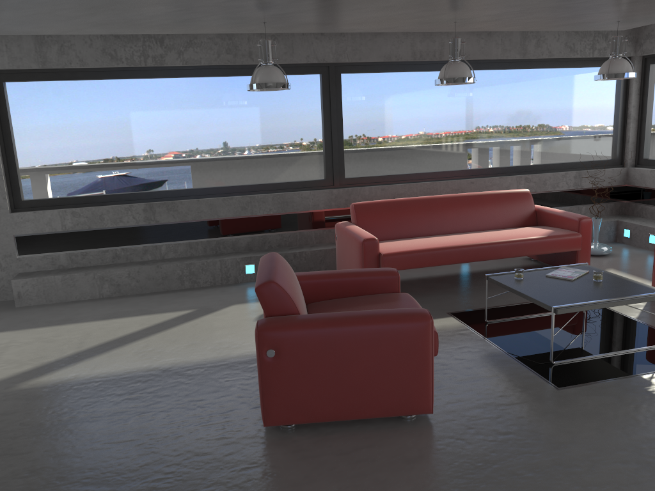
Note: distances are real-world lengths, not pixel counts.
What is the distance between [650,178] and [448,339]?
4761 millimetres

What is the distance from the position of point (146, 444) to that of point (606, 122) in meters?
7.34

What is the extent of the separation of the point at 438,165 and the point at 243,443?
5.08m

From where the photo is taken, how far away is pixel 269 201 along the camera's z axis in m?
6.80

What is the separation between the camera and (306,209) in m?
6.93

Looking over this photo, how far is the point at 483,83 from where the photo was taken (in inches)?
289

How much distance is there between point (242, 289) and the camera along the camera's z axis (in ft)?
20.7

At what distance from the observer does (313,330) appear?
10.6 ft

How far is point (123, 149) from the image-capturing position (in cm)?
643

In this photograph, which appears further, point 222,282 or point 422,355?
point 222,282

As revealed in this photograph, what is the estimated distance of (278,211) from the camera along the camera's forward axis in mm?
6854

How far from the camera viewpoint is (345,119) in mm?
6985

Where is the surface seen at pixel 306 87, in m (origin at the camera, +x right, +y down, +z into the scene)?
(-0.25, -1.89, 6.79)

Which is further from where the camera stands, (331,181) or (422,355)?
(331,181)

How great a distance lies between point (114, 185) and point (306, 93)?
2.48 metres

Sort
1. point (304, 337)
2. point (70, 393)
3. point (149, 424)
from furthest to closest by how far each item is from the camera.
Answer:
1. point (70, 393)
2. point (149, 424)
3. point (304, 337)

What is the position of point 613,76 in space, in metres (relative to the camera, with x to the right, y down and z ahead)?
(2.87, -1.70, 5.69)

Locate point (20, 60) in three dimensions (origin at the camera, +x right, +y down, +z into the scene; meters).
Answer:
(-3.17, -1.92, 5.87)

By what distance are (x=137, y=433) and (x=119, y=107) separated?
413cm

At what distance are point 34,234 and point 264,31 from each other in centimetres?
336

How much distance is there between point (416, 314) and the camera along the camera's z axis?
10.8 ft

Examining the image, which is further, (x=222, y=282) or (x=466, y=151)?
(x=466, y=151)

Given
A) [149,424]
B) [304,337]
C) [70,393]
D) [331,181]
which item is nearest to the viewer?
[304,337]
